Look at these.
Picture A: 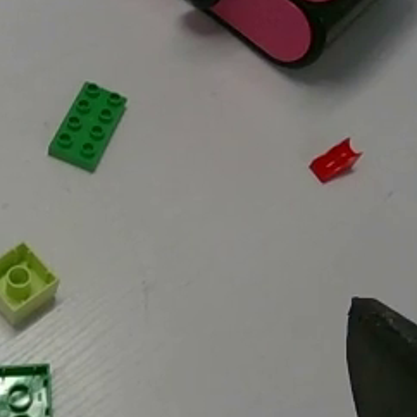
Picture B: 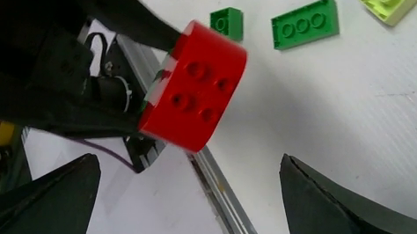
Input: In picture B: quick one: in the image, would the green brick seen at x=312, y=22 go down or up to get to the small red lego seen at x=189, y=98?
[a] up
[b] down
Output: b
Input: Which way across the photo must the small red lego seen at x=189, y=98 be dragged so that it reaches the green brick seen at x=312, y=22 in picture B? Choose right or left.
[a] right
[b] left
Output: a
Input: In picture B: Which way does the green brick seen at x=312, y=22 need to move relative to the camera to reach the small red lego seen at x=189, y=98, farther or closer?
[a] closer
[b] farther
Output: a
